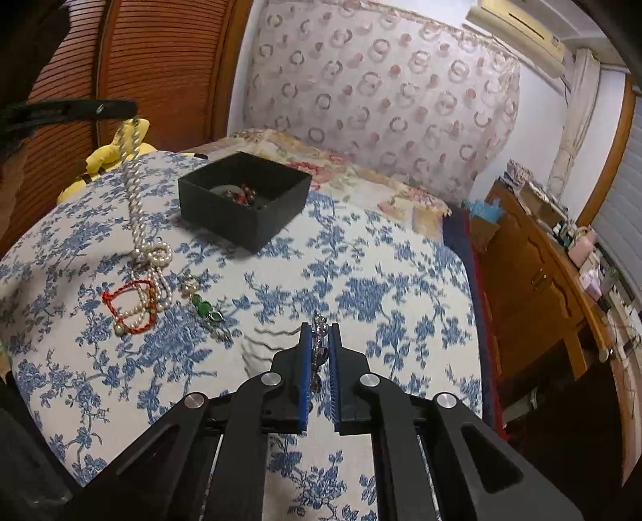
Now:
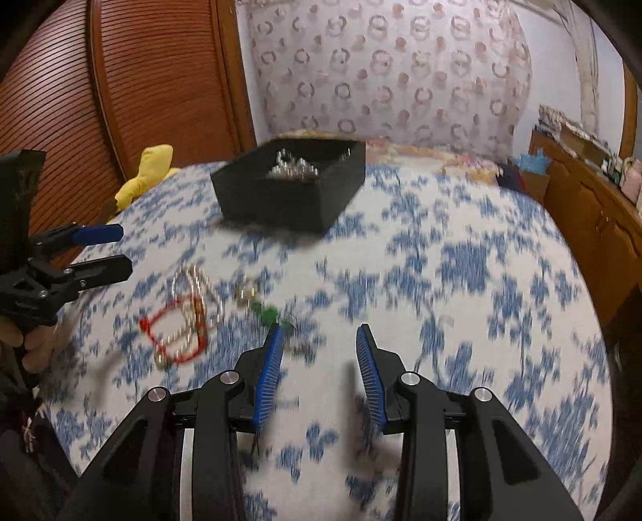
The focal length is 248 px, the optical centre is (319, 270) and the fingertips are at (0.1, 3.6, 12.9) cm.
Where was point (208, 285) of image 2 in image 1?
[161, 274]
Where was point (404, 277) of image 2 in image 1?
[309, 297]
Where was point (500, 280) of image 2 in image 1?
[390, 314]
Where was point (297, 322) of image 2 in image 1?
[223, 317]
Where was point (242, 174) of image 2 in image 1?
[202, 186]
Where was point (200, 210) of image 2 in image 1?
[162, 202]
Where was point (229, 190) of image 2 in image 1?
[189, 197]
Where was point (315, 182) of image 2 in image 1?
[256, 211]
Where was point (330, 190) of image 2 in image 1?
[268, 218]
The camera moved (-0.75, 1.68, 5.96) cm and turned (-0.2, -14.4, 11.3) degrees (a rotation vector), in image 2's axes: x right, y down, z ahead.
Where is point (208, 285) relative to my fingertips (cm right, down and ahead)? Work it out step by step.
In image 1: (161, 274)
Lens distortion: too large to triangulate
Depth ≈ 19.3 cm
Right of the camera ≈ -9.3 cm
Down from the camera ≈ 1.3 cm
Offset = (right, down, depth) - fingertips = (-9.3, 1.3, 19.3) - (0.1, 3.6, 12.9) = (-9.4, -2.3, 6.4) cm
Between the fingers? no
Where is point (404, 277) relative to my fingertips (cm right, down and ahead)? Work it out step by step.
In image 1: (309, 297)
Lens distortion: too large to triangulate
Depth ≈ 18.1 cm
Right of the camera ≈ 6.4 cm
Down from the camera ≈ 0.5 cm
Offset = (right, down, depth) - fingertips = (6.4, 0.5, 18.1) - (0.1, 3.6, 12.9) = (6.3, -3.1, 5.2) cm
Between the fingers? no
